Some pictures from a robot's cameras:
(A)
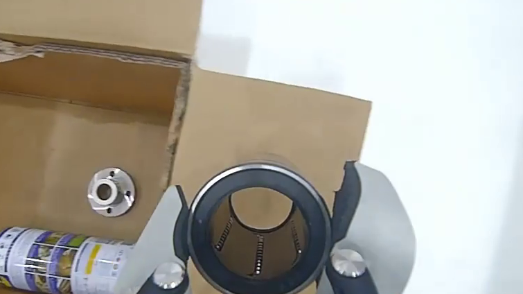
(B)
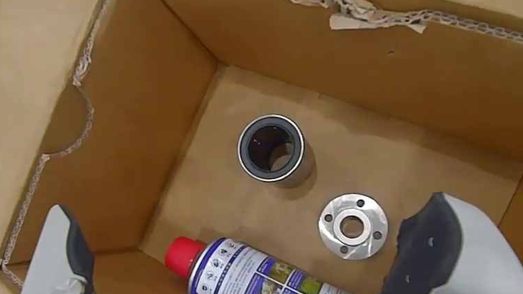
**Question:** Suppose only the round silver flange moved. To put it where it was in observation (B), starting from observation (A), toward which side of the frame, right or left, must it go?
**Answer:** right

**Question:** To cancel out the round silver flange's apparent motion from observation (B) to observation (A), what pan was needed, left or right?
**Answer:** left

